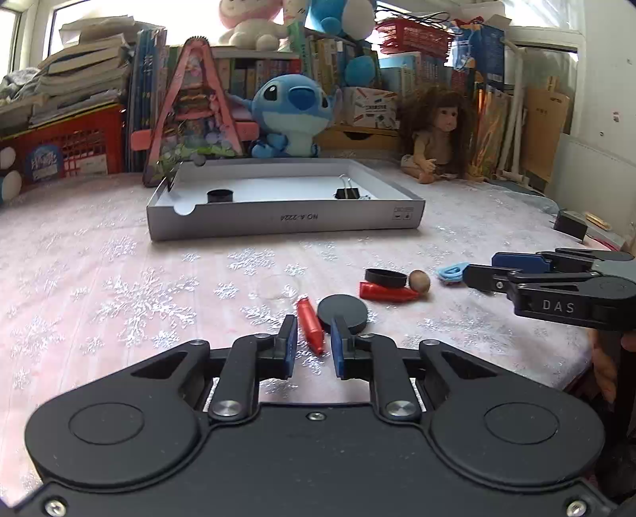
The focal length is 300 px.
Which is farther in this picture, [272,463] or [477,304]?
[477,304]

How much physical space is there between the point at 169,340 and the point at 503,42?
1.091m

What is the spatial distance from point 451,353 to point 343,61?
728mm

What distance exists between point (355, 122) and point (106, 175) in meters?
0.552

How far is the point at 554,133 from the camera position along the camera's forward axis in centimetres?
61.8

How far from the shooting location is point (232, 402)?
0.062 m

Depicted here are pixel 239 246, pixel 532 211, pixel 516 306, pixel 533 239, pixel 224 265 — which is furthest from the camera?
pixel 532 211

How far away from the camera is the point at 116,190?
1.262 ft

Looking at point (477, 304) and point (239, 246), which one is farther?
point (239, 246)

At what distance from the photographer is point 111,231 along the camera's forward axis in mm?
270

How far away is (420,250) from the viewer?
301 millimetres

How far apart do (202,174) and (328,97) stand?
0.321 metres

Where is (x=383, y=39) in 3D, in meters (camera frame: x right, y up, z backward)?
(0.194, 0.605, -0.678)

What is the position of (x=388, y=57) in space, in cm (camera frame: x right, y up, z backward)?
(20.6, 55.2, -70.0)

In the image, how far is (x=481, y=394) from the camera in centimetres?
5.9

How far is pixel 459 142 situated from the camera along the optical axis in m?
0.610

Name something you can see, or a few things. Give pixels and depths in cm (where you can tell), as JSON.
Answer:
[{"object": "clear plastic cup lid", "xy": [278, 286]}, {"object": "grey cardboard tray", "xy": [278, 223], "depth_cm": 29.1}, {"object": "nut", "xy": [419, 282], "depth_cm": 22.1}, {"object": "red crayon", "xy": [311, 324], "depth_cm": 17.4}, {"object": "black ring cap", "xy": [386, 276]}, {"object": "binder clip", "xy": [348, 193]}]

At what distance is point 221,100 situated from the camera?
0.419 meters
